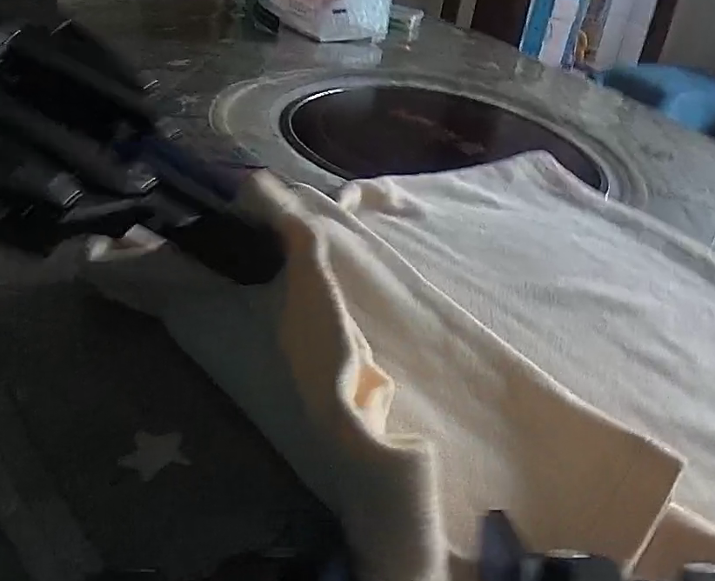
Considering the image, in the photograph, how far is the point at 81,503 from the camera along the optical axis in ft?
0.554

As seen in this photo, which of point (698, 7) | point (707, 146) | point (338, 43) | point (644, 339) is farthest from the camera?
point (698, 7)

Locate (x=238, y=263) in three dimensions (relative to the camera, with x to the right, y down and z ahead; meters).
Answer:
(-0.034, -0.008, 0.183)

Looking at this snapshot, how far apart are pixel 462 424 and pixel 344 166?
229 millimetres

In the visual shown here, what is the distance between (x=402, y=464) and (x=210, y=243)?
8.2cm

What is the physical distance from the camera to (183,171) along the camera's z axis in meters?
0.182

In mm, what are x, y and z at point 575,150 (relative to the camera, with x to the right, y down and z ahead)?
(168, -113, 478)

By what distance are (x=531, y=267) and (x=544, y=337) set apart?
55mm

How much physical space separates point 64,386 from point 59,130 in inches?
3.63

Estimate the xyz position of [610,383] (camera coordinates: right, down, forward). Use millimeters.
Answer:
(99, 35, 237)

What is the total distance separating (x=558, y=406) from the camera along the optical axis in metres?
0.196

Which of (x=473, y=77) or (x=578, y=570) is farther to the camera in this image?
(x=473, y=77)

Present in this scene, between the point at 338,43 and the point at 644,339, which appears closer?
the point at 644,339

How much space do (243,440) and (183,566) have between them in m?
0.049

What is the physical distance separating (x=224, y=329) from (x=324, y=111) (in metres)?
0.302

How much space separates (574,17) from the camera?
11.311 feet

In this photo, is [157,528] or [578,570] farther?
[157,528]

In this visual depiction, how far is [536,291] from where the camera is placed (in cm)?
28.4

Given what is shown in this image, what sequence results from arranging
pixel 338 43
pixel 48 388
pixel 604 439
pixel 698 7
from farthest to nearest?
pixel 698 7
pixel 338 43
pixel 48 388
pixel 604 439

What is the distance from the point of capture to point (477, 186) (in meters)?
0.373

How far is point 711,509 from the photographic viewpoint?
7.28 inches

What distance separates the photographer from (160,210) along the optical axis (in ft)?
0.557

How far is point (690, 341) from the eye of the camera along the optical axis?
26.9 cm
